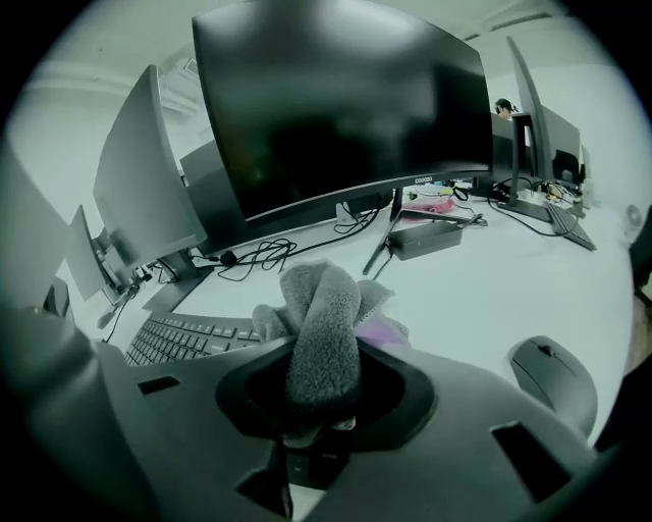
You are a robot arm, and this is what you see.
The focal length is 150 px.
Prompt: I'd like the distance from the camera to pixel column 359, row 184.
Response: About 21.9 cm

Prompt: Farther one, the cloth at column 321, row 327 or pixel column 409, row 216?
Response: Pixel column 409, row 216

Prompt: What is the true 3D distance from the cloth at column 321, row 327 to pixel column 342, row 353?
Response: About 1.9 cm

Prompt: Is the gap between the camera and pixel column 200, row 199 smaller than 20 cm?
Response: No

